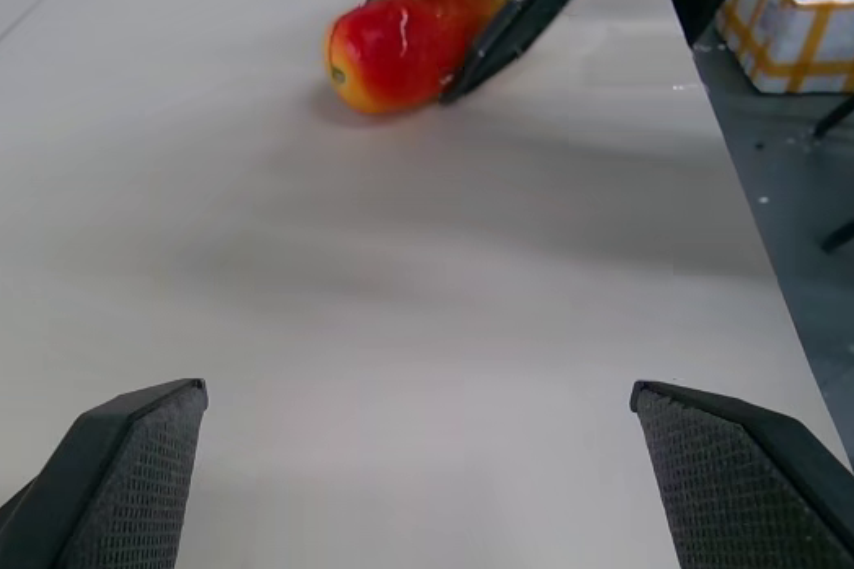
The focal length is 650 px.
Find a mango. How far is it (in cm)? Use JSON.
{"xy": [395, 51], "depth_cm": 26.1}
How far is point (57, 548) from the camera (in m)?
0.06
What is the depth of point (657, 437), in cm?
9.6
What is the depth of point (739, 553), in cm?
7.5
